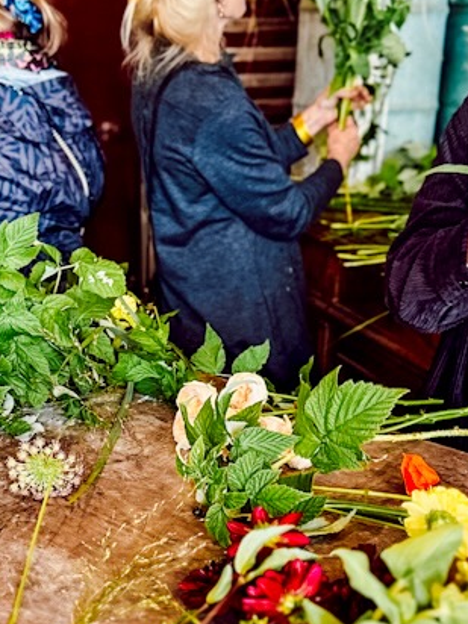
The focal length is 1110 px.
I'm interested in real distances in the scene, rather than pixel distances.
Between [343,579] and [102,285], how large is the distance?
0.60m

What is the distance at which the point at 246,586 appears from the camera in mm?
1043

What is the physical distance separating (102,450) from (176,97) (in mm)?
1221

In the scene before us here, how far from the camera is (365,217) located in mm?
2980

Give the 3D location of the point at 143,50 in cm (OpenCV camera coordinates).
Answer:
(-21, -59, 256)

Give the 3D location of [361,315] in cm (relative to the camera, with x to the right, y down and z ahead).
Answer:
(32, 1, 283)

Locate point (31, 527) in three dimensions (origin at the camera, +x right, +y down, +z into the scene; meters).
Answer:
(-0.23, 0.24, 1.24)

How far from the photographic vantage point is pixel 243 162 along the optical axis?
8.13 feet

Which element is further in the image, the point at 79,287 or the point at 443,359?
the point at 443,359

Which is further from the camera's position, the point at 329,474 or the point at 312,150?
the point at 312,150

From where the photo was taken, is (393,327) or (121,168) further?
(121,168)

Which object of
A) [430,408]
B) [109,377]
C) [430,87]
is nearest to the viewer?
[109,377]

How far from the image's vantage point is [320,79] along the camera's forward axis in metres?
3.17

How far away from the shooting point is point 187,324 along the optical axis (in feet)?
8.96

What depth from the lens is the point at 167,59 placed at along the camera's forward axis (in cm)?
252

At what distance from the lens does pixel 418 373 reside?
2.57 meters

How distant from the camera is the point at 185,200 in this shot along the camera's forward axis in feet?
8.44

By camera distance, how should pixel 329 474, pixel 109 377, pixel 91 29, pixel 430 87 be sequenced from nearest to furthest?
1. pixel 329 474
2. pixel 109 377
3. pixel 430 87
4. pixel 91 29

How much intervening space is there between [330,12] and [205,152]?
57 cm

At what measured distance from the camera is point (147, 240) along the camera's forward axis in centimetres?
368

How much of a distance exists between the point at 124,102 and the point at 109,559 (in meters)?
3.43

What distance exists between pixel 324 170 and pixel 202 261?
1.17ft

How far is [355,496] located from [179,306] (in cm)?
146
